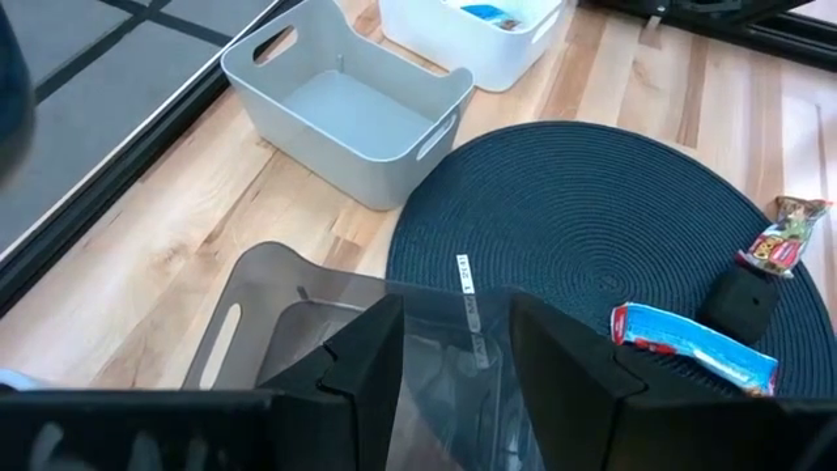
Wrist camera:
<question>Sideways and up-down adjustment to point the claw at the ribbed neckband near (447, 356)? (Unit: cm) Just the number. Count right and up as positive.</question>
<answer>not in frame</answer>
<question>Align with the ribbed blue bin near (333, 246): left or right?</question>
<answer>ribbed blue bin not visible</answer>
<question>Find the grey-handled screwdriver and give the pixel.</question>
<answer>not in this picture</answer>
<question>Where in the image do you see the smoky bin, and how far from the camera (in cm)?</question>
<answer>(262, 314), 33.4 centimeters</answer>
